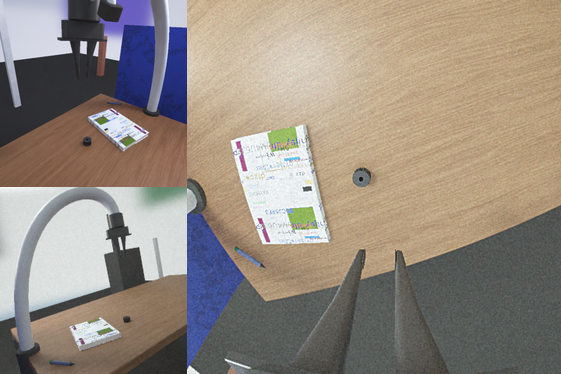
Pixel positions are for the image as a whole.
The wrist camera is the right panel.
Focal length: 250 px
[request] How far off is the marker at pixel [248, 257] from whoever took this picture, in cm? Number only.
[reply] 55.6
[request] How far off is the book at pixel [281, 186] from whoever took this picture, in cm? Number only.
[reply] 46.5
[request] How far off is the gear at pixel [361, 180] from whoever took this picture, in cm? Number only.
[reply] 45.0
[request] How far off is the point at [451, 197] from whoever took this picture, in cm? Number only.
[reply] 46.4
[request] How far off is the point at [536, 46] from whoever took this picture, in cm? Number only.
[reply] 33.8
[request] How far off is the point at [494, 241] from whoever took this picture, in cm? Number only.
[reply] 127.2
